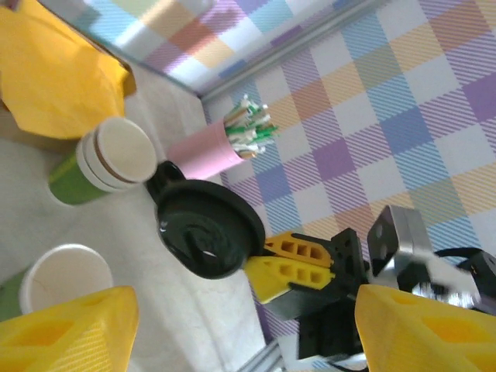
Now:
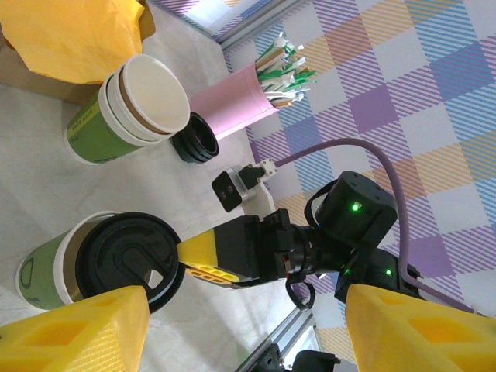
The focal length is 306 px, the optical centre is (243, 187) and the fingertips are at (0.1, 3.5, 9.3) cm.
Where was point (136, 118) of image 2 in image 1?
[107, 170]
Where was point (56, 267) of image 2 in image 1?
[23, 295]
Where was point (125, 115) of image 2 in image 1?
[98, 166]
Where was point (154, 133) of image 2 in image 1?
[122, 182]
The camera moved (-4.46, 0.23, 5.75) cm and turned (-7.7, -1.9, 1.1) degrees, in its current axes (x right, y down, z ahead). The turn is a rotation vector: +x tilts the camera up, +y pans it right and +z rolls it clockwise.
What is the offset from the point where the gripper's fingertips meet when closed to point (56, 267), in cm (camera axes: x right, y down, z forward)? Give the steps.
Same point in image 1: (23, 295)
Lens distortion: small
Corrected for the turn = (23, 295) rotated by (7.7, 1.9, -1.1) degrees = (47, 253)
Parallax in y = 253 − 267 = -14 px
Pixels from centre = 253 − 187 = 66 px
Depth = (focal length × move down − pixels from centre × move ahead) / parallax = (306 × 0.23 − 66 × 5.75) / (-14) = (70.38 − 379.5) / (-14) = -309.12 / (-14) = 22.1 cm
Right of the camera ≈ -13.7 cm
Down from the camera ≈ 5.9 cm
From the fingertips = (right, down, depth) − fingertips = (-13.7, 5.9, 22.1) − (0.1, 3.5, 9.3) = (-13.8, 2.4, 12.8) cm
Between the fingers? no
